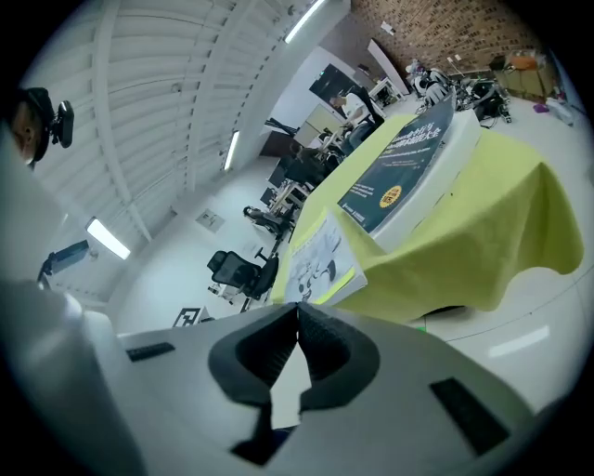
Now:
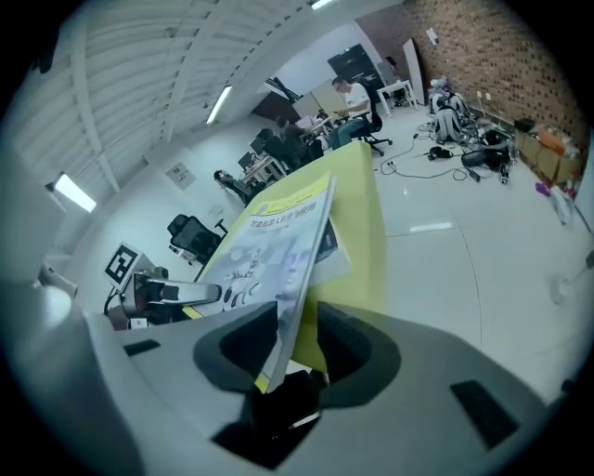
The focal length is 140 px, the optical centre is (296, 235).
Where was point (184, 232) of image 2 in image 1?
[224, 268]
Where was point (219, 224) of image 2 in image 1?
[259, 254]
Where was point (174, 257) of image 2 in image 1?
[214, 300]
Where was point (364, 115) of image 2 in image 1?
[367, 118]
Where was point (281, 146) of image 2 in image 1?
[303, 167]
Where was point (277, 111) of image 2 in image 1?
[282, 147]
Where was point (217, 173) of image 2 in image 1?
[246, 209]
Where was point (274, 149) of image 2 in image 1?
[296, 173]
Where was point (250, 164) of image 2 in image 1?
[272, 197]
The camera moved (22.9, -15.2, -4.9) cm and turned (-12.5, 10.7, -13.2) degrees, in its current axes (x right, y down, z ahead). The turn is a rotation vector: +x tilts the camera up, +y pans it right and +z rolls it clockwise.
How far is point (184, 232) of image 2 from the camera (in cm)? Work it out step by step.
Same point in image 1: (224, 268)
Lens distortion: too large to triangulate
Estimated depth ~ 171.2 cm
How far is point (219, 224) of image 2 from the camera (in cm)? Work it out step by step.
Same point in image 1: (259, 254)
Lens distortion: too large to triangulate
Estimated depth ~ 187.0 cm
